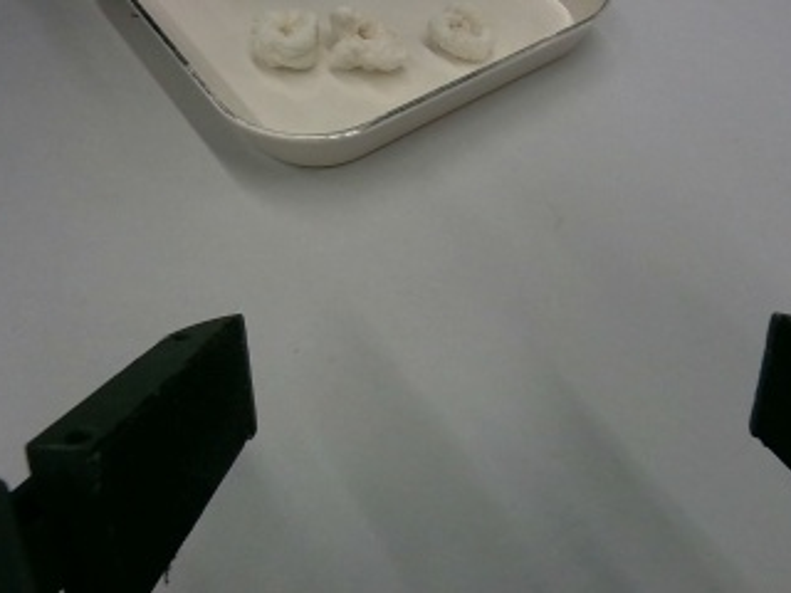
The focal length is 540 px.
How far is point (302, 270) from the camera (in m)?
0.14
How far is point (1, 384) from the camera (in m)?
0.12
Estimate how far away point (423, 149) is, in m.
0.17
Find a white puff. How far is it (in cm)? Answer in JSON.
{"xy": [283, 43], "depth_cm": 16.8}
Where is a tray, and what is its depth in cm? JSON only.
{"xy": [320, 117], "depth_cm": 16.9}
